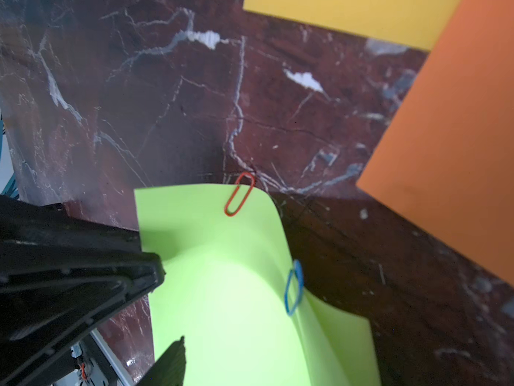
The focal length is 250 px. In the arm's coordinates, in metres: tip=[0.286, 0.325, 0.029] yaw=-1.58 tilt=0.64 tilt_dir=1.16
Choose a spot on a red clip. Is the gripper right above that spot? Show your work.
Red clip: pixel (231, 214)
Where the gripper would land: (289, 330)
Error right in the picture ≈ -0.032 m
Error up in the picture ≈ 0.044 m
Picture right, in the arm's axes = (cos(yaw), sin(yaw)) = (cos(-1.58), sin(-1.58)) = (-0.009, -1.000)
Picture up, in the arm's axes = (-sin(yaw), cos(yaw)) = (1.000, -0.009)
Move = error right × picture right + error up × picture up = -0.032 × (-0.009, -1.000) + 0.044 × (1.000, -0.009) = (0.044, 0.032) m
Goal = tip + move = (0.286, 0.325) + (0.044, 0.032) = (0.330, 0.357) m
Length of the move = √(0.044² + 0.032²) = 0.054 m
Lined up (within 0.02 m)? 0.054 ≥ 0.02, so no
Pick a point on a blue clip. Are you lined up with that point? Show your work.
Blue clip: pixel (297, 269)
Where the gripper would land: (289, 330)
Error right in the picture ≈ 0.002 m
Error up in the picture ≈ 0.026 m
Picture right, in the arm's axes = (cos(yaw), sin(yaw)) = (cos(-1.58), sin(-1.58)) = (-0.009, -1.000)
Picture up, in the arm's axes = (-sin(yaw), cos(yaw)) = (1.000, -0.009)
Move = error right × picture right + error up × picture up = 0.002 × (-0.009, -1.000) + 0.026 × (1.000, -0.009) = (0.026, -0.002) m
Goal = tip + move = (0.286, 0.325) + (0.026, -0.002) = (0.312, 0.323) m
Length of the move = √(0.026² + (-0.002)²) = 0.026 m
Lined up (within 0.02 m)? 0.026 ≥ 0.02, so no
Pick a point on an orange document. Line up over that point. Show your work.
Orange document: pixel (499, 163)
Where the gripper would land: (289, 330)
Error right in the picture ≈ 0.057 m
Error up in the picture ≈ 0.068 m
Picture right, in the arm's axes = (cos(yaw), sin(yaw)) = (cos(-1.58), sin(-1.58)) = (-0.009, -1.000)
Picture up, in the arm's axes = (-sin(yaw), cos(yaw)) = (1.000, -0.009)
Move = error right × picture right + error up × picture up = 0.057 × (-0.009, -1.000) + 0.068 × (1.000, -0.009) = (0.067, -0.058) m
Goal = tip + move = (0.286, 0.325) + (0.067, -0.058) = (0.353, 0.267) m
Length of the move = √(0.067² + (-0.058)²) = 0.089 m
Lined up before the move (within 0.02 m)? 0.089 ≥ 0.02, so no
